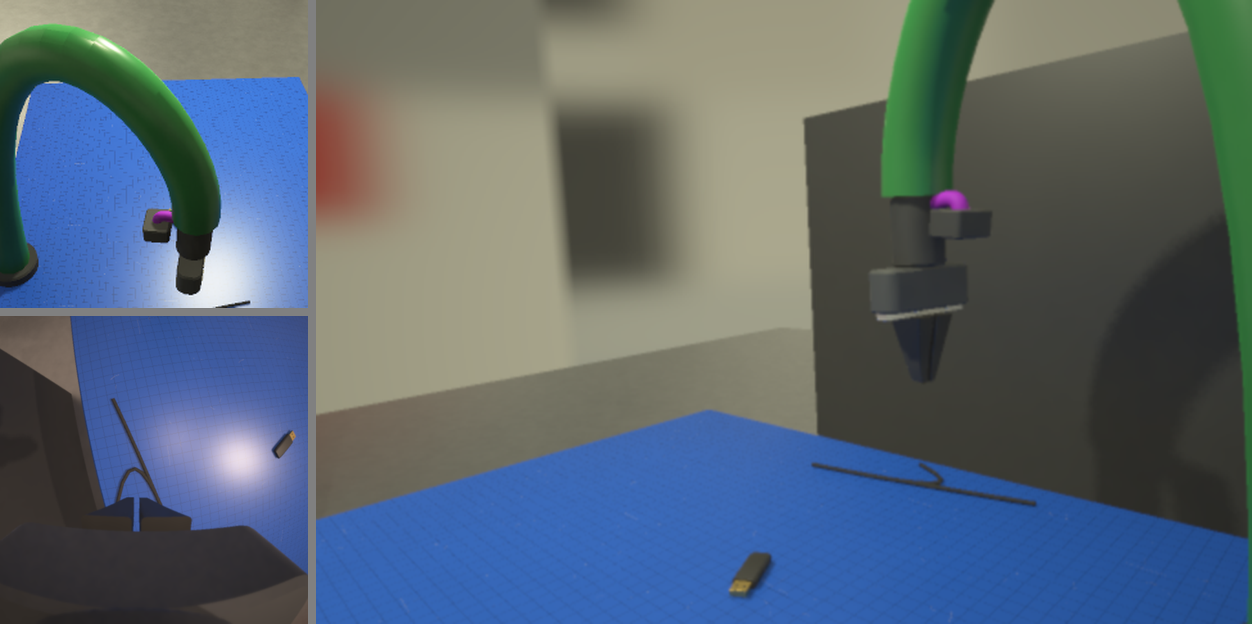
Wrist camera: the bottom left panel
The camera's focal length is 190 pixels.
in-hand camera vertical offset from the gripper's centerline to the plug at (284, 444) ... Up by 4.5 centimetres
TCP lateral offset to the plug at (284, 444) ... Right by 21.5 centimetres
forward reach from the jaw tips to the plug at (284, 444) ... 8.8 centimetres
